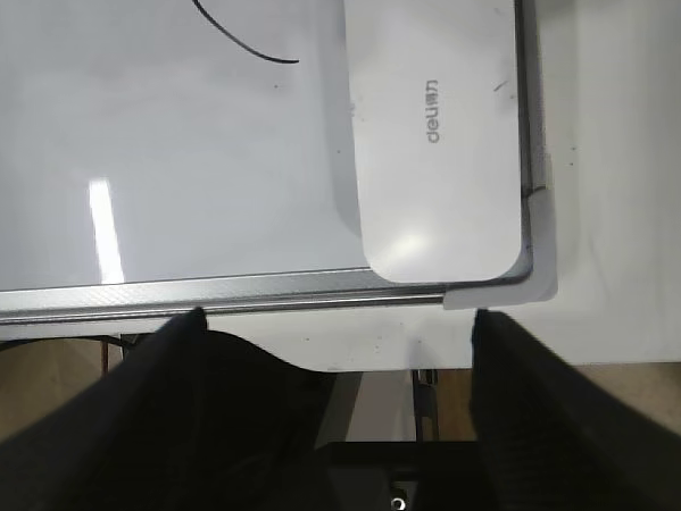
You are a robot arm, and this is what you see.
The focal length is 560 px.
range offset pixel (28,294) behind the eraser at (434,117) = 7.9cm
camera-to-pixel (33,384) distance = 122.9cm
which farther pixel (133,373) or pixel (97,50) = pixel (97,50)
